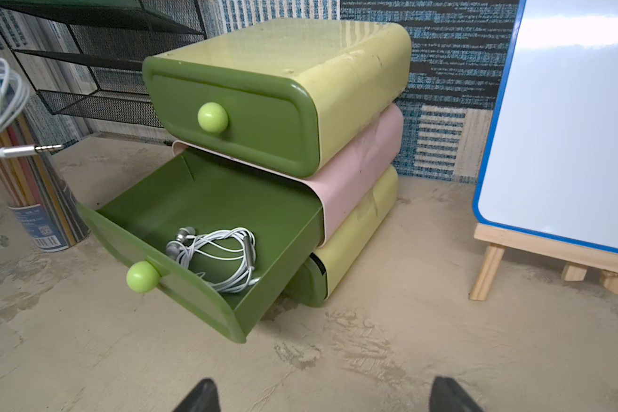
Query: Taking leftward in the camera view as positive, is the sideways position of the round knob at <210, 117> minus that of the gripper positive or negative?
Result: Positive
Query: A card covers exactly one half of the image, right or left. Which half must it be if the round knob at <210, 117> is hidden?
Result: Left
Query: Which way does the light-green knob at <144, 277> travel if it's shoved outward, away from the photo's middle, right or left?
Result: Left
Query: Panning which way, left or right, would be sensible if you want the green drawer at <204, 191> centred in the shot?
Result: Left
